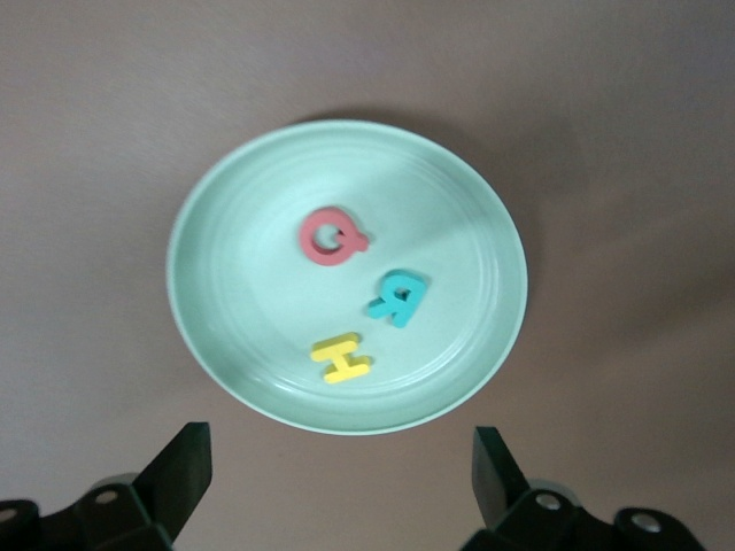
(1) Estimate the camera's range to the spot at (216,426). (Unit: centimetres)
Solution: 33.5 cm, roughly.
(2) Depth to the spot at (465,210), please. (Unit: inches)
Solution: Around 9.4 in.
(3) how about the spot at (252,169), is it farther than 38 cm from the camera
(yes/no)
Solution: No
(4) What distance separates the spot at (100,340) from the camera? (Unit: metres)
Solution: It's roughly 0.301 m from the lens.
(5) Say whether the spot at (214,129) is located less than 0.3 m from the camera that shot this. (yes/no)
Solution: Yes
